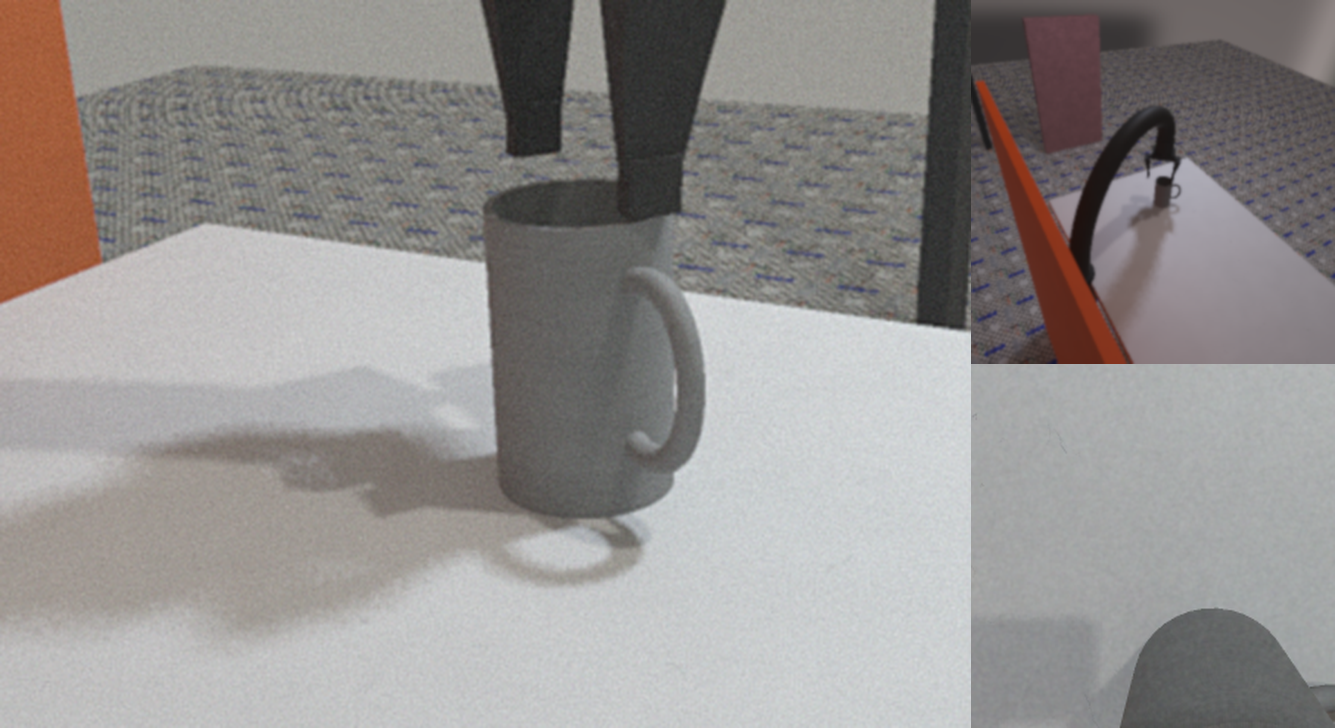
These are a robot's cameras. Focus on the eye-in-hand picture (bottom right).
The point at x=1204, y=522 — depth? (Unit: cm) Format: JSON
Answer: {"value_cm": 20.8}
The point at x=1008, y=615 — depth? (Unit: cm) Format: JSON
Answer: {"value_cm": 21.6}
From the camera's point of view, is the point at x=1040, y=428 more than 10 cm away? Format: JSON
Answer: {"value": true}
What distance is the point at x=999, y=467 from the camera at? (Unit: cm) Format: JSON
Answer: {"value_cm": 21.0}
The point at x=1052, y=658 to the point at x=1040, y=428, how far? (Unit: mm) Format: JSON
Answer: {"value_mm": 94}
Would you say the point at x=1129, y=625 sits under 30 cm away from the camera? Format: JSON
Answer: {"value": true}
